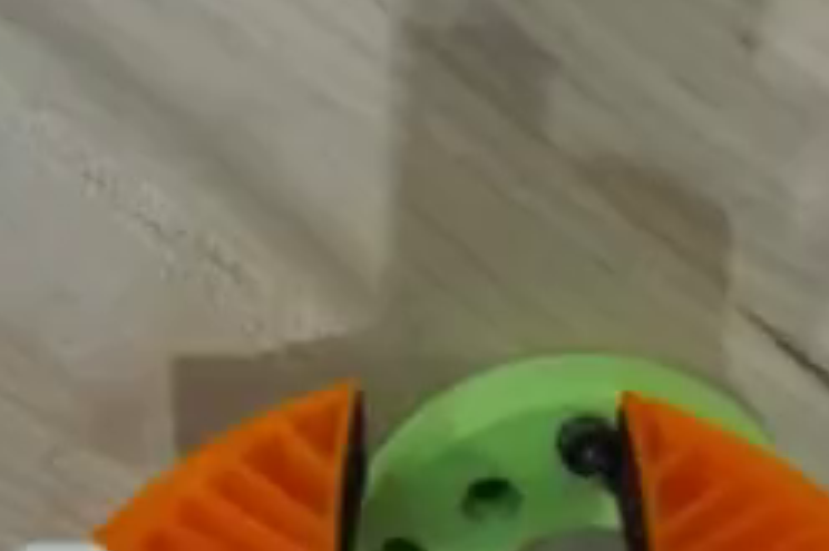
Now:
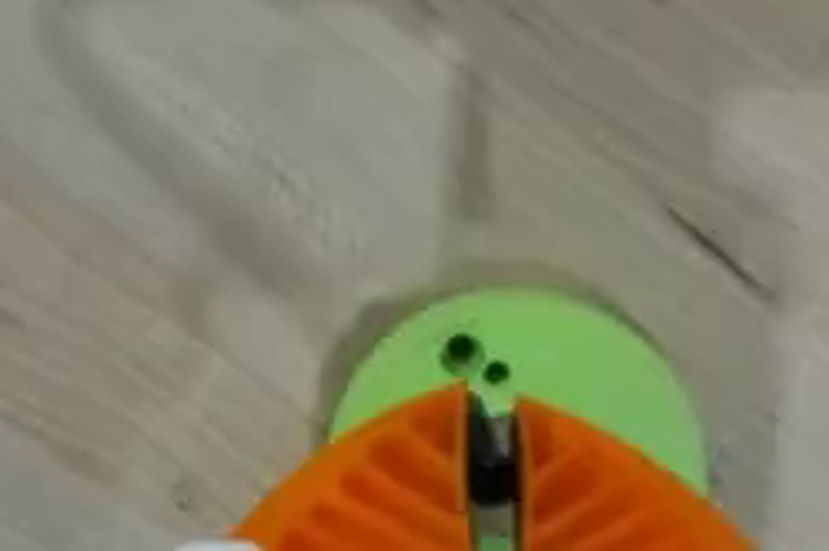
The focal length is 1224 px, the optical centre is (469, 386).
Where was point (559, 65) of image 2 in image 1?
[610, 124]
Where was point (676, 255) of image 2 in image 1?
[756, 368]
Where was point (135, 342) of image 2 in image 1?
[46, 474]
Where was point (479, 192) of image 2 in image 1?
[498, 288]
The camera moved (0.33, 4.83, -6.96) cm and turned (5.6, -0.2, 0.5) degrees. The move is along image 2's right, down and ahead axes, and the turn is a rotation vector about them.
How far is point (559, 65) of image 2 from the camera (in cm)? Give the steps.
In image 1: (610, 124)
Lens distortion: small
Corrected for the turn = (610, 124) rotated by (-5.6, 0.2, -0.5) degrees = (610, 246)
Parallax in y = 246 - 65 = 181 px
Pixels from centre = 246 - 386 = -140 px
Depth = (focal length × move down - pixels from centre × move ahead) / parallax = (1224 × 4.83 - (-140) × (-6.96)) / 181 = (5911.92 - 974.4) / 181 = 4937.52 / 181 = 27.3 cm
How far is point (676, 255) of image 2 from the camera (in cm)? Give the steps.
In image 1: (756, 368)
Lens distortion: small
Corrected for the turn = (756, 368) rotated by (-5.6, 0.2, -0.5) degrees = (762, 485)
Parallax in y = 485 - 255 = 230 px
Pixels from centre = 485 - 386 = 99 px
Depth = (focal length × move down - pixels from centre × move ahead) / parallax = (1224 × 4.83 - 99 × (-6.96)) / 230 = (5911.92 - (-689.04)) / 230 = 6600.96 / 230 = 28.7 cm
